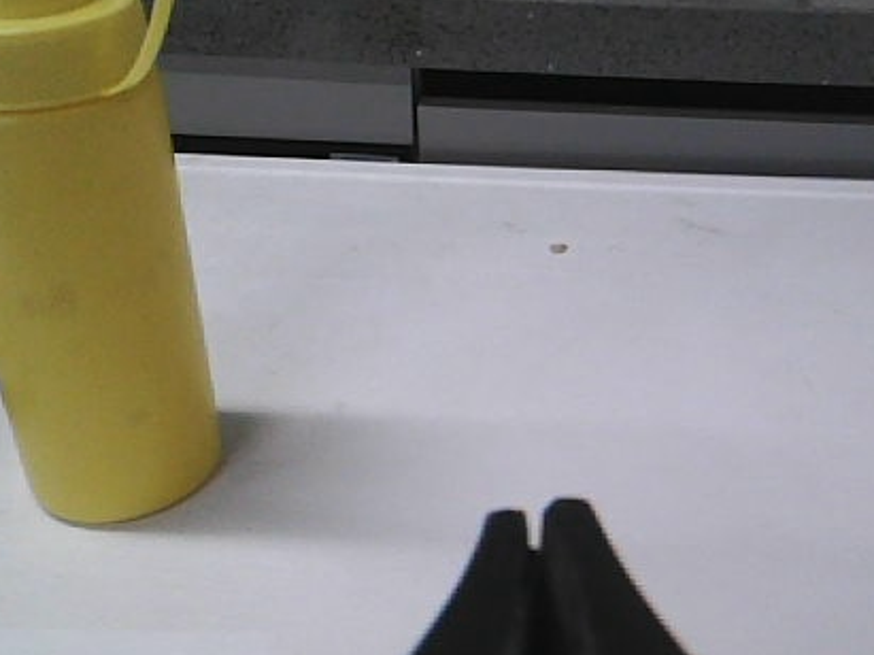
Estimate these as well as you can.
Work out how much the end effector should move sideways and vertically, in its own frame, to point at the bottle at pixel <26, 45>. left: 12.8 cm; up: 3.8 cm
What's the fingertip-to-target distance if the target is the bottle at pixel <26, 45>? ~21.1 cm
